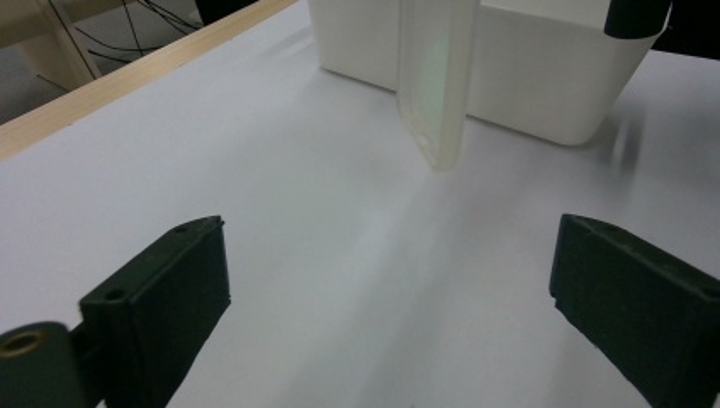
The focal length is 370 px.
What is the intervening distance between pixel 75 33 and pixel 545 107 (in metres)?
1.709

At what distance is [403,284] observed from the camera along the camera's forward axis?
0.218 metres

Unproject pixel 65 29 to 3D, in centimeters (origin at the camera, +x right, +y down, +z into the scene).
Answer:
(-107.6, -63.7, 133.4)

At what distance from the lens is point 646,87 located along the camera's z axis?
363 millimetres

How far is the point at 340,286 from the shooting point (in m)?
0.218

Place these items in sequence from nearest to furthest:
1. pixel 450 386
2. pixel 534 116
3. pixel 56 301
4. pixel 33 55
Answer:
pixel 450 386
pixel 56 301
pixel 534 116
pixel 33 55

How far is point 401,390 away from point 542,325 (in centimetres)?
8.6

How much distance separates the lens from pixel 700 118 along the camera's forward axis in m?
0.328

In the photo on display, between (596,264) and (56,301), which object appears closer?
(596,264)

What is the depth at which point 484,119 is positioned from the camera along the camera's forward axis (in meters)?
0.318

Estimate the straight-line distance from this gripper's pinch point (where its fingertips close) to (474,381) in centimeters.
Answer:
11.6

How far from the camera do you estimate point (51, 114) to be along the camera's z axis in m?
0.371

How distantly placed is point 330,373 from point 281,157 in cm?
17.2

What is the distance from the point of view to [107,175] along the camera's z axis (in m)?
0.282

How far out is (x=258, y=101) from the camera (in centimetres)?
35.1

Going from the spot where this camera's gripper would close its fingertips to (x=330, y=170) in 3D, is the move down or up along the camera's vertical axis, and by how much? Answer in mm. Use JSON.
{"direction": "up", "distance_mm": 33}

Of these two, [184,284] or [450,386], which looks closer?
[184,284]

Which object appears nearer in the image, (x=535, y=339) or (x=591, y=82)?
(x=535, y=339)

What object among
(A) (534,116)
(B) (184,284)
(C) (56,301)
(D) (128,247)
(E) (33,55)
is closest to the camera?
(B) (184,284)

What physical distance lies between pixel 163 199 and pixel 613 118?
15.08 inches

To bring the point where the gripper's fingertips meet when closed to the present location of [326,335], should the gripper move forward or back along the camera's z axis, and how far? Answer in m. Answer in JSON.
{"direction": "forward", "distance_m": 0.084}

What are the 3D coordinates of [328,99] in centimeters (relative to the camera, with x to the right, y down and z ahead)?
(-3.0, -10.0, 35.2)

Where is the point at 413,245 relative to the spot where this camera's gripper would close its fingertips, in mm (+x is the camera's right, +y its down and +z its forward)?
(25, 19, 124)

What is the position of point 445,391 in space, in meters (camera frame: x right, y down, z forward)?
(0.042, 0.091, 0.179)

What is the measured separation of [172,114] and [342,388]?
0.283 m

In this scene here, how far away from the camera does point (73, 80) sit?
1474 millimetres

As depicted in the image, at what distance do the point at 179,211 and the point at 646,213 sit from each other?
326mm
